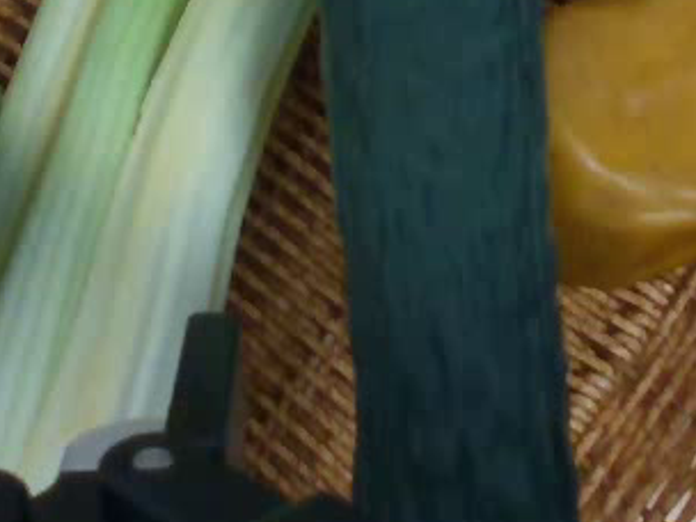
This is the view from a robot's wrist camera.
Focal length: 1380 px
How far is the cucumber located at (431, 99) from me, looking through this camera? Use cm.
Roughly 21.2 cm.

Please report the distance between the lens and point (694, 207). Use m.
About 0.253 m.

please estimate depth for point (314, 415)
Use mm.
Its depth is about 291 mm.

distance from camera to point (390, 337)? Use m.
That's 0.203 m.

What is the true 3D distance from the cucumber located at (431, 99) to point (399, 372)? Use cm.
Around 4.3 cm, point to point.

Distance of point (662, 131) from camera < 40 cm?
yes

